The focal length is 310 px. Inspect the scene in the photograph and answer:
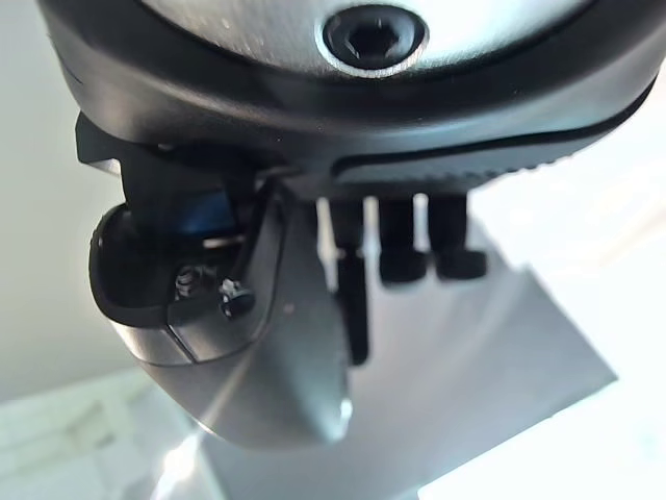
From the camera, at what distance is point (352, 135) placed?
51 millimetres

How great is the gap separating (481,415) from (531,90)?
1.184 m

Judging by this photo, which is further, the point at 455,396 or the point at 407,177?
the point at 455,396

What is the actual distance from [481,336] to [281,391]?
3.667ft

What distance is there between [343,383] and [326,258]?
0.129 ft

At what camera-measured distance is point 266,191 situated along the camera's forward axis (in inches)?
2.37

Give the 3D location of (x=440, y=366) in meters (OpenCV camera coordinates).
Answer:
(0.330, 0.365, 1.028)

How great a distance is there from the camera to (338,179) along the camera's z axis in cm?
6.4

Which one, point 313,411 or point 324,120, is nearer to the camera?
point 324,120

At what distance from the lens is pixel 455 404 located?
3.321 ft

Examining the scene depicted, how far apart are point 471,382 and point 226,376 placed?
1.135 meters

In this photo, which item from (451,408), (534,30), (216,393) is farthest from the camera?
(451,408)

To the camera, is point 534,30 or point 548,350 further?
point 548,350

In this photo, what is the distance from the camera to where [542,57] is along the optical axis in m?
0.045

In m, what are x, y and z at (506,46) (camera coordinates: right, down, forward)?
(0.024, -0.030, 0.045)

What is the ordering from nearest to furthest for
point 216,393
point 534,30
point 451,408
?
point 534,30, point 216,393, point 451,408

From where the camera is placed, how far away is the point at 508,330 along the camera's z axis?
105.4cm

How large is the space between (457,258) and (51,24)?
122 mm

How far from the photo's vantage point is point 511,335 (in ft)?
3.451

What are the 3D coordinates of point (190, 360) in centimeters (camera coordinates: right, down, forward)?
(-2.7, 1.9, 5.7)

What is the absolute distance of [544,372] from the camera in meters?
1.038

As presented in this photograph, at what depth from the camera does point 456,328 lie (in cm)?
104.7
